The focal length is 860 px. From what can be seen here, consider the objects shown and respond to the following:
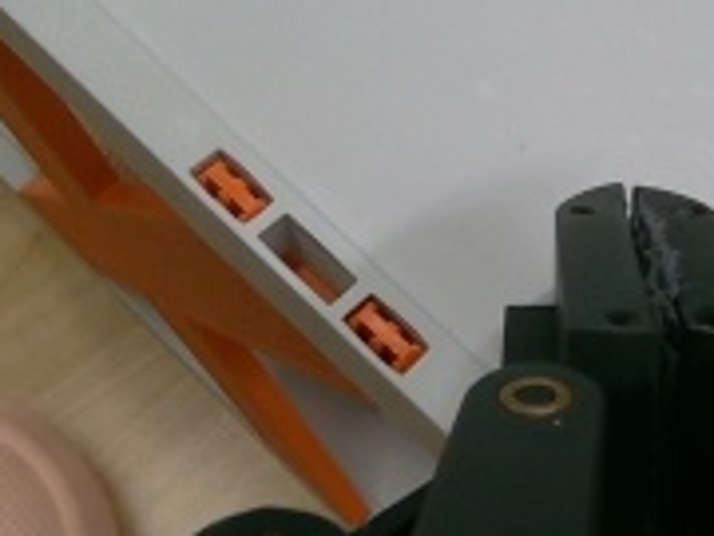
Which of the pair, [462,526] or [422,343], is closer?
[462,526]

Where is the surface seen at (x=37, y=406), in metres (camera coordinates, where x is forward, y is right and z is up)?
(0.276, -0.090, -0.040)

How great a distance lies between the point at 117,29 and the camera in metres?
0.120

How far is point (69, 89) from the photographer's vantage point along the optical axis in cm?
12.3

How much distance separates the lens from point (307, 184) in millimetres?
115

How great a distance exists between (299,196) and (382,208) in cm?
1.1

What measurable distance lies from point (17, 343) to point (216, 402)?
6.1 cm

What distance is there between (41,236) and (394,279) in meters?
0.213

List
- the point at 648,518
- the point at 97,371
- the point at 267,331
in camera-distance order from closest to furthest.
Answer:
1. the point at 648,518
2. the point at 267,331
3. the point at 97,371

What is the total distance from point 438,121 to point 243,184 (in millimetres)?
28

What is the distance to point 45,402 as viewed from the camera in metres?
0.276

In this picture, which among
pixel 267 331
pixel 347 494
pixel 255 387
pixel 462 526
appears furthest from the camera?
pixel 347 494

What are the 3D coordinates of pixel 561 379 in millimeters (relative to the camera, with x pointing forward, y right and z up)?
(73, 18, -10)

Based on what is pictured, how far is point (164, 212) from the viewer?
143 millimetres

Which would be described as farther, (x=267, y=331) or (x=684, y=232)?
(x=267, y=331)

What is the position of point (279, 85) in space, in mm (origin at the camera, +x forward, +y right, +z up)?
(121, -10, 25)

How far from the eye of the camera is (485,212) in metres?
0.114

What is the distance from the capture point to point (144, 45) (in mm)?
122

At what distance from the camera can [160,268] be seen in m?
0.177

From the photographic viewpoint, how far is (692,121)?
0.394ft

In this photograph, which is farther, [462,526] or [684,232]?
[684,232]

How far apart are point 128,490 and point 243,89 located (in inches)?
6.97

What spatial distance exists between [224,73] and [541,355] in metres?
0.062
